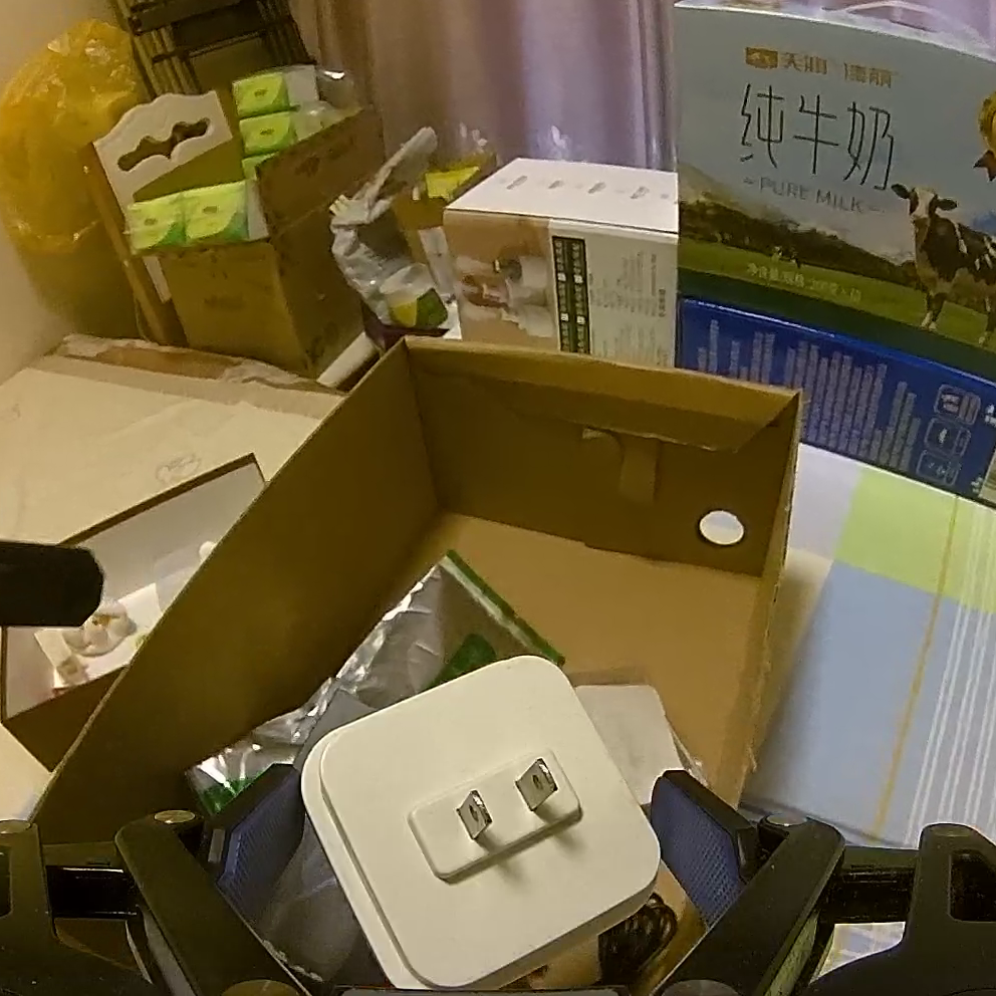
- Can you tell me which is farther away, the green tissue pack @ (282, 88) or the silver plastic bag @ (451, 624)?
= green tissue pack
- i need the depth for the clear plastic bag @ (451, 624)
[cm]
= 35.1
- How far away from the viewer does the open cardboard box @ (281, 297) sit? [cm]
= 108.3
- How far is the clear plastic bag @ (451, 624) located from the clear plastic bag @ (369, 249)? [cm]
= 93.1
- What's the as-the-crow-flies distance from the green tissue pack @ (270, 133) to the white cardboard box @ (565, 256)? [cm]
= 104.2
